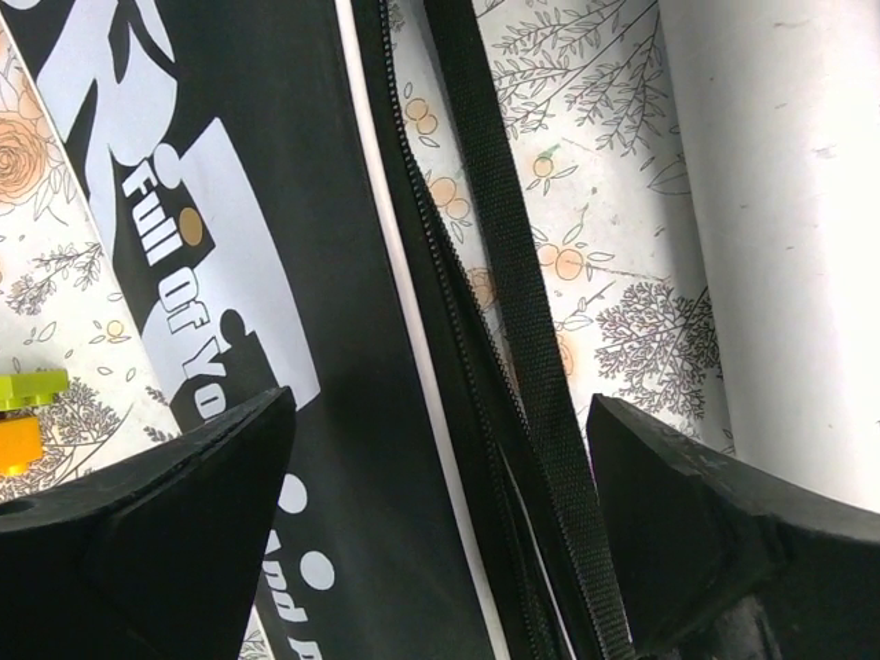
The along-axis distance from the fingertips to the black woven strap @ (x=552, y=473) works out to 2.7 cm.
To grasp the black woven strap @ (x=552, y=473), the jaws have to slide right.
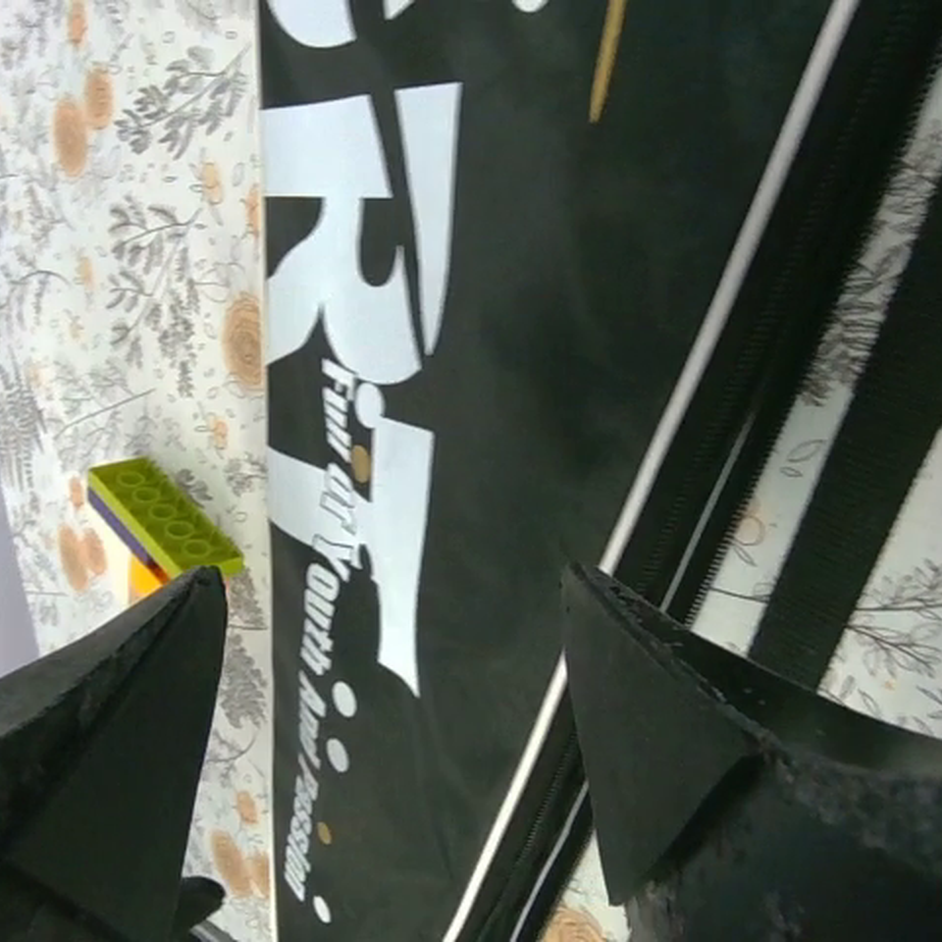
The along-axis distance from the fingertips to the small green brick @ (x=169, y=524) works out to 16.2 cm.
To grasp the small green brick @ (x=169, y=524), the jaws have to slide left.
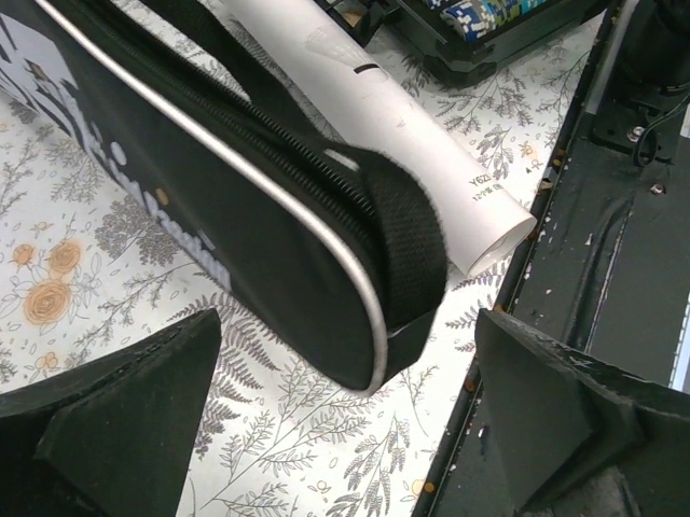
The along-axis distance from the fingertips to the zipper @ (x=271, y=140) works out to 5.5 cm.
To grasp the bag @ (x=303, y=220), the jaws have to slide left.
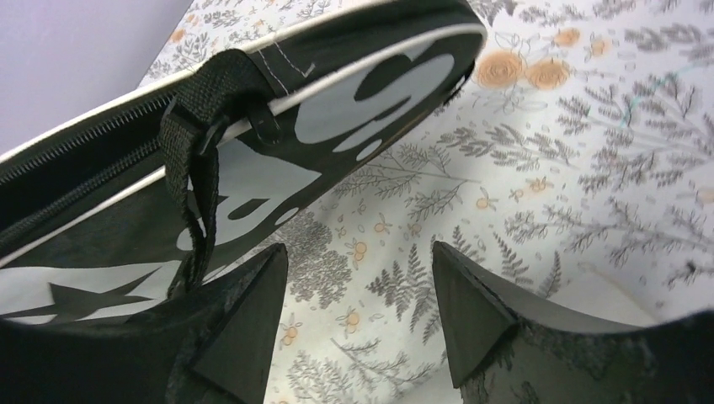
The along-axis distance from the fingertips to the black woven strap @ (x=224, y=90) works out to 1.7 cm.
To grasp the bag @ (x=150, y=189), the jaws have to slide left.
